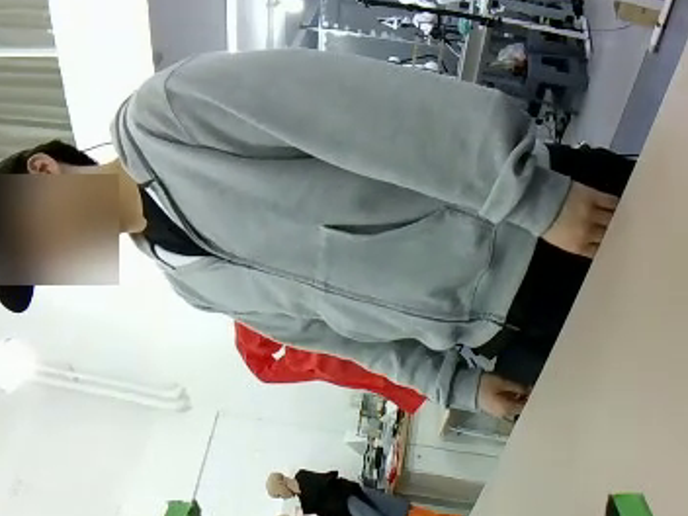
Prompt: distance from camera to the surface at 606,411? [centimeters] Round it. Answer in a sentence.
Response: Seen from the camera, the surface at 606,411 lies at a depth of 53 cm.

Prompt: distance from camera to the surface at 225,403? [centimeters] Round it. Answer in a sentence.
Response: Seen from the camera, the surface at 225,403 lies at a depth of 486 cm.

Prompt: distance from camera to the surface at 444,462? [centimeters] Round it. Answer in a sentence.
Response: Seen from the camera, the surface at 444,462 lies at a depth of 432 cm.

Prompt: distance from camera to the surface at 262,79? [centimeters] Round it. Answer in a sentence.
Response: Seen from the camera, the surface at 262,79 lies at a depth of 76 cm.

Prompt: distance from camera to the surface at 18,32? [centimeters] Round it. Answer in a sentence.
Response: Seen from the camera, the surface at 18,32 lies at a depth of 341 cm.

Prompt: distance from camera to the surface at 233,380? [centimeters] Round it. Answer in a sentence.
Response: Seen from the camera, the surface at 233,380 lies at a depth of 483 cm.

